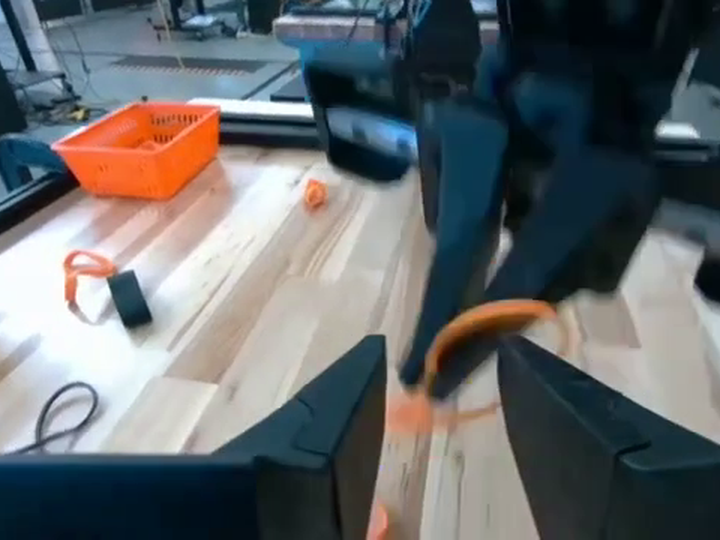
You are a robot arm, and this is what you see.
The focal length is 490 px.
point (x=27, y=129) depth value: 3.29 metres
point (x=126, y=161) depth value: 0.48 metres
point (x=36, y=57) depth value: 4.06 metres
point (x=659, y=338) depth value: 0.31 metres
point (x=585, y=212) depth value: 0.12 metres
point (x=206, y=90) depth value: 3.93 metres
